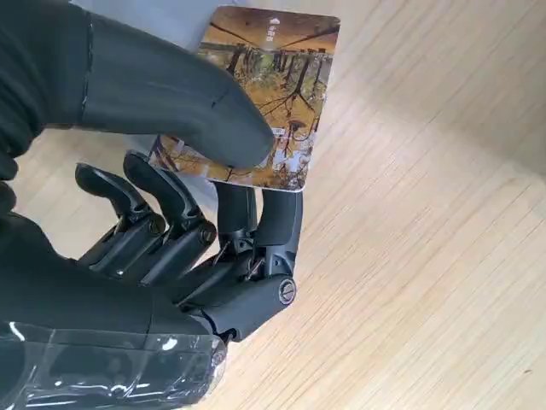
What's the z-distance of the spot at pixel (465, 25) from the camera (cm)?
roughly 21.2 cm
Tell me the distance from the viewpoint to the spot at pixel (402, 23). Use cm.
roughly 20.6 cm
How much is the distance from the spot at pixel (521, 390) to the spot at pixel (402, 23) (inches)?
roughly 12.6 in
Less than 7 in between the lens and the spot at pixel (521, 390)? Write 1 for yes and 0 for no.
0
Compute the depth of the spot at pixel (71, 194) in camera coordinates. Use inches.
roughly 7.5 in
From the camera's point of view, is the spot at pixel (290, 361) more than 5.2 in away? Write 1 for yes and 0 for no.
1
